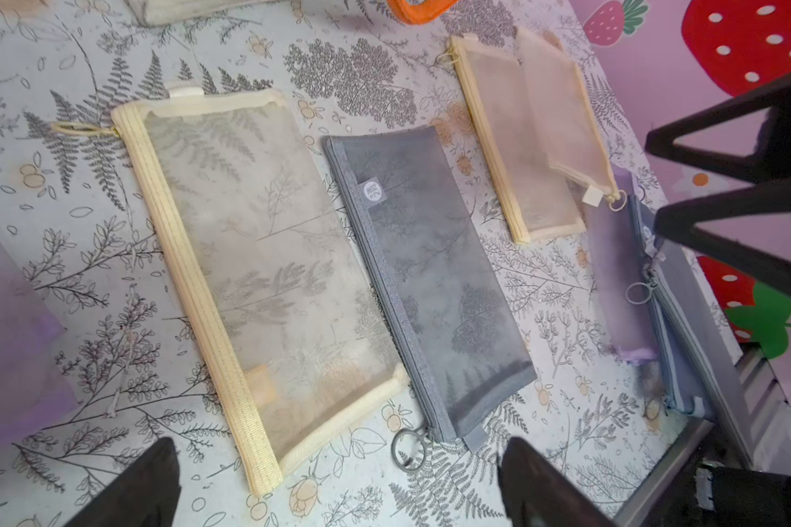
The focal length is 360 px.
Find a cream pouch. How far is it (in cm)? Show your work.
Position in the image: (295, 342)
Opposite edges: (201, 93), (331, 438)
Size in the image = sqrt((331 - 201)^2 + (438 - 93)^2) = 369 px
Real size: about 22.7 cm
Distance = focal length * real size / size in the image = 360 * 22.7 / 369 = 22.1 cm
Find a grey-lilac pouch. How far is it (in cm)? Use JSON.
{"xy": [442, 297], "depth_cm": 29.6}
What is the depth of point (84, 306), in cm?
19.0
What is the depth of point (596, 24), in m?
0.610
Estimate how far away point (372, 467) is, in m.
0.232
